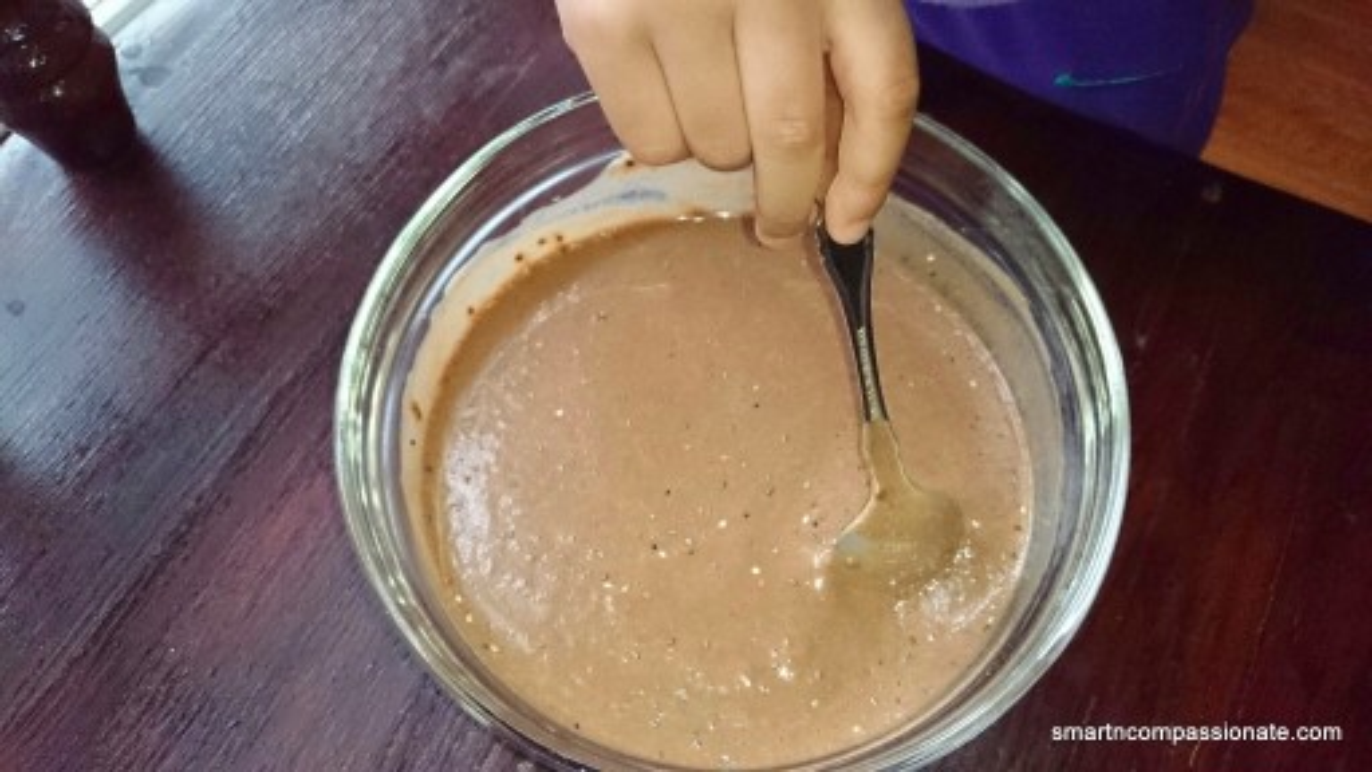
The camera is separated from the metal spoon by 64.7 cm.
